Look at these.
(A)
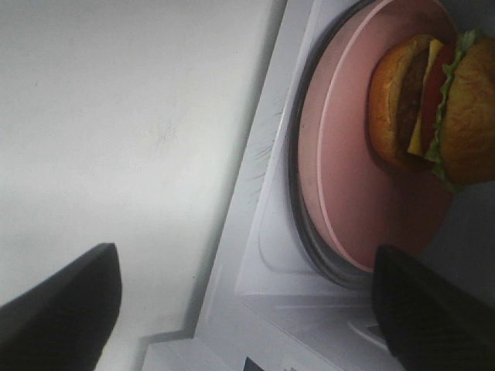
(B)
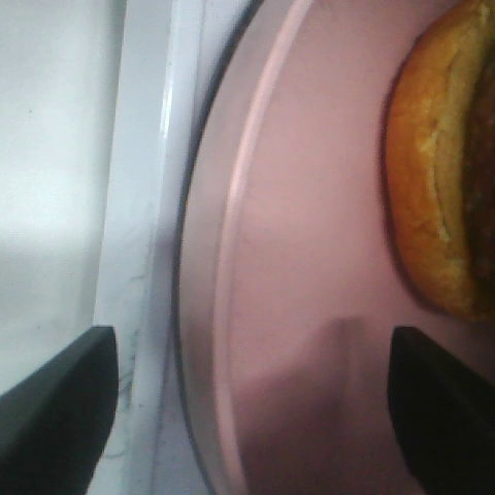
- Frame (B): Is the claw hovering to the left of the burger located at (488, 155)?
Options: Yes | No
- Yes
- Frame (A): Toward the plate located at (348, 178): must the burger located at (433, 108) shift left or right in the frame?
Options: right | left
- left
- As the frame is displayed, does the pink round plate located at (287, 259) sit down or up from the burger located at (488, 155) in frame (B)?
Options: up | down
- down
